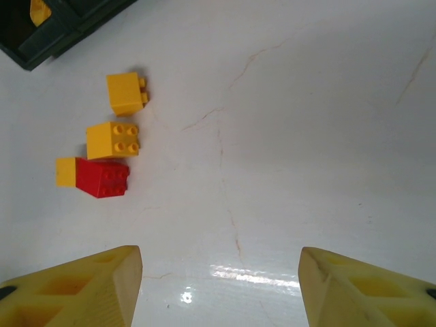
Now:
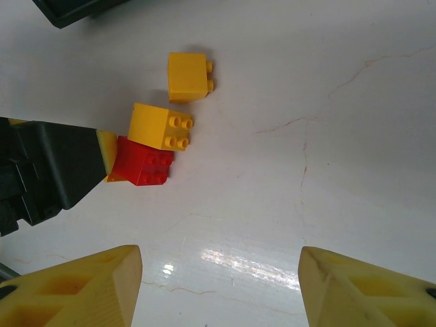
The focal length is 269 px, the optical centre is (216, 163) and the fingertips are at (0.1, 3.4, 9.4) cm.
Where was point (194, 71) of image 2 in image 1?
[129, 87]
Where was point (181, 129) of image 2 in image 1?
[127, 135]
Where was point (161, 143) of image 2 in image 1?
[111, 149]
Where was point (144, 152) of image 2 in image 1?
[100, 168]
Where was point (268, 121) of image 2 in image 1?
[190, 118]
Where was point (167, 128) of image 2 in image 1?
[113, 136]
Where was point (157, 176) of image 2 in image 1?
[115, 188]
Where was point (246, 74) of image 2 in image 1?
[170, 83]
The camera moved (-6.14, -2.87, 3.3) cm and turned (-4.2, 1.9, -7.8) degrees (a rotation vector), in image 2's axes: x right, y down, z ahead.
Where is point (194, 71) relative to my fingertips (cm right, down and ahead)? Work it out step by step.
Same point in image 1: (129, 87)
Lens distortion: small
Corrected for the turn = (129, 87) rotated by (4.2, -1.9, 7.8) degrees = (130, 52)
Shift in x = 130 - 194 = -64 px
Pixels from centre = 130 - 216 = -86 px
Depth = (focal length × move right - pixels from centre × move ahead) / shift = (269 × (-6.14) - (-86) × 3.3) / (-64) = (-1651.66 - (-283.8)) / (-64) = -1367.86 / (-64) = 21.4 cm
Right of the camera = (x - centre x) × depth / focal length = (194 - 216) × 21.4 / 269 = -1.8 cm
Down from the camera = (y - centre y) × depth / focal length = (71 - 163) × 21.4 / 269 = -7.3 cm
From the fingertips = (right, down, depth) - fingertips = (-1.8, -7.3, 21.4) - (0.1, 3.4, 9.4) = (-1.9, -10.7, 12.0) cm
Would closing now pinch that exact spot? no
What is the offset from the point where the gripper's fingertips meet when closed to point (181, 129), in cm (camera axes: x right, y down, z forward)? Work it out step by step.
Same point in image 1: (127, 135)
Lens distortion: small
Corrected for the turn = (127, 135) rotated by (4.2, -1.9, 7.8) degrees = (122, 102)
Shift in x = 122 - 181 = -59 px
Pixels from centre = 122 - 216 = -94 px
Depth = (focal length × move right - pixels from centre × move ahead) / shift = (269 × (-6.14) - (-94) × 3.3) / (-59) = (-1651.66 - (-310.2)) / (-59) = -1341.46 / (-59) = 22.7 cm
Right of the camera = (x - centre x) × depth / focal length = (181 - 216) × 22.7 / 269 = -3.0 cm
Down from the camera = (y - centre y) × depth / focal length = (129 - 163) × 22.7 / 269 = -2.9 cm
From the fingertips = (right, down, depth) - fingertips = (-3.0, -2.9, 22.7) - (0.1, 3.4, 9.4) = (-3.1, -6.3, 13.3) cm
Would closing now pinch that exact spot? no
